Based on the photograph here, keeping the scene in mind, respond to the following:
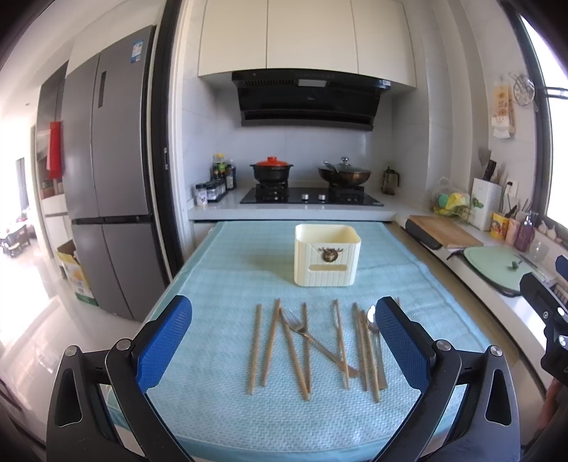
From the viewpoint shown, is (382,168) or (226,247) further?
(382,168)

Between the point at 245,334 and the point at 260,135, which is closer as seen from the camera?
the point at 245,334

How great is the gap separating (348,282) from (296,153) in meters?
1.130

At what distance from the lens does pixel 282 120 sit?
126.6 cm

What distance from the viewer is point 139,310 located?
119.2 cm

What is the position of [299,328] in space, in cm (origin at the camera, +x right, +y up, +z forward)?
(3.4, -18.7, 41.5)

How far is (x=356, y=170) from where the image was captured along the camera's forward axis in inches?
44.14

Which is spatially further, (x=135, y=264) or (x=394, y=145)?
(x=394, y=145)

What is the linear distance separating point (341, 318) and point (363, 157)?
1.309 meters

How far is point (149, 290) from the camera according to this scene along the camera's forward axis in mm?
1112

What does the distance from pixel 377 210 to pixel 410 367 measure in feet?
3.401

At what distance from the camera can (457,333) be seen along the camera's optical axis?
33.7 cm

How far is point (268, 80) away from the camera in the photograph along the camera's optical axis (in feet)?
3.231

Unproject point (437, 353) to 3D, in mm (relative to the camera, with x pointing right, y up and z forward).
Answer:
(61, -47, 61)

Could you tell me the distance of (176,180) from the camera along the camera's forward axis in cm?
87.5

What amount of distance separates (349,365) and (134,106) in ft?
4.085

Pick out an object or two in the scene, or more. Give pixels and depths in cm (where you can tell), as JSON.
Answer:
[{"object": "cream utensil holder", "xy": [328, 259], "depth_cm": 51.3}, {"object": "metal spoon", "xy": [372, 323]}, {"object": "light blue mat", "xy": [226, 270], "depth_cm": 62.0}, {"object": "metal fork", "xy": [301, 331], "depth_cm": 40.6}, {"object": "fridge", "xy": [107, 170], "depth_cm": 85.2}, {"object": "stove", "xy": [310, 195]}]

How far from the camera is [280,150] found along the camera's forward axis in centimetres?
142.6
